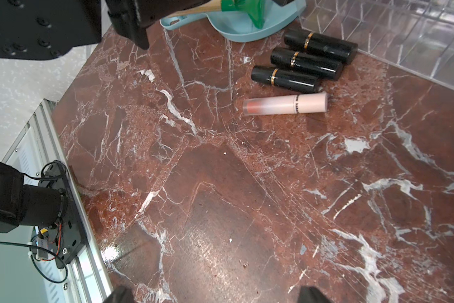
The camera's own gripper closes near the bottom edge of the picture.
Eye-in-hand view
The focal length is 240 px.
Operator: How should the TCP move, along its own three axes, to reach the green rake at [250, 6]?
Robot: 47mm to the right, 113mm up and 319mm forward
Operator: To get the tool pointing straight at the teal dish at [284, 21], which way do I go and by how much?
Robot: 84mm to the right and 95mm up
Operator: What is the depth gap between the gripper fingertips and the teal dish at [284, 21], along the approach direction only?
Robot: 278mm
